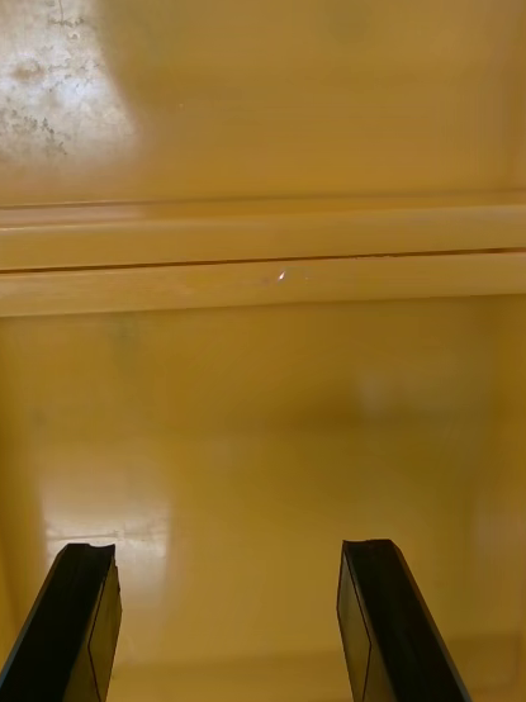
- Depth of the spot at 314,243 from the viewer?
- ~6.7 in
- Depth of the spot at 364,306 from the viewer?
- ~9.6 in
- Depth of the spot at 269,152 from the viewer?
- ~8.6 in
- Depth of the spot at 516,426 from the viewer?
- ~10.8 in
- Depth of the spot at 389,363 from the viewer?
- ~10.1 in
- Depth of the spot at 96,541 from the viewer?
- ~10.7 in
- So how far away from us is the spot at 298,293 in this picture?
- ~6.9 in
